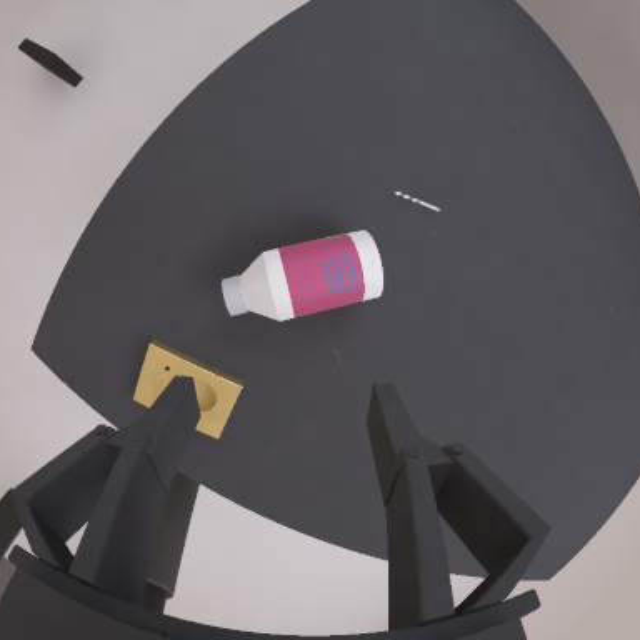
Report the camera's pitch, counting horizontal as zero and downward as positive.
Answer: 75 deg
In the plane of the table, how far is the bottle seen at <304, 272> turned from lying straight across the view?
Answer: 12 deg
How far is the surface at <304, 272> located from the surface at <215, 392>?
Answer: 0.142 m
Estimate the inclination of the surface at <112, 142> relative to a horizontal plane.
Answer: 0 deg
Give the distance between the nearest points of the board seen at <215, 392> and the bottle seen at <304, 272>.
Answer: 0.063 m
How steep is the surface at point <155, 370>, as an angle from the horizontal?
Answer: 0 deg
